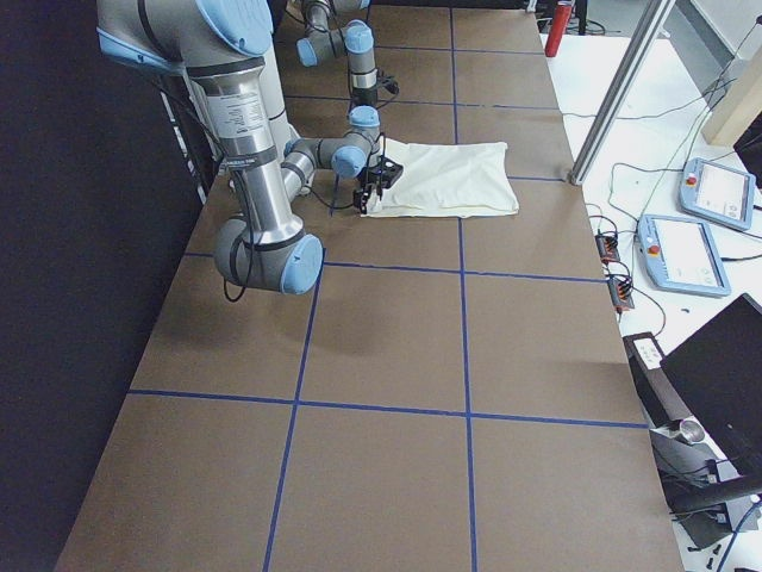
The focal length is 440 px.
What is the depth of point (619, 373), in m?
1.06
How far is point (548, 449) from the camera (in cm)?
96.1
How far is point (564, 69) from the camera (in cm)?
203.6
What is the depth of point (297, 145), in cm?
112.2
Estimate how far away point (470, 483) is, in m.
0.92
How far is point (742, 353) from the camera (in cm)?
80.5
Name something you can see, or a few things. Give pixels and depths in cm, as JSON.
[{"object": "shiny metal cylinder", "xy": [689, 430], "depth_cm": 106.3}, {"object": "red fire extinguisher", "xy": [561, 18], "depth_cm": 195.4}, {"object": "black monitor with stand", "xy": [717, 371], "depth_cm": 86.7}, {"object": "aluminium frame post", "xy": [653, 20], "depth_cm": 101.8}, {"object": "black power strip", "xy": [620, 287], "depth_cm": 128.2}]
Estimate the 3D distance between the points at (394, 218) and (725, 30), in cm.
377.4
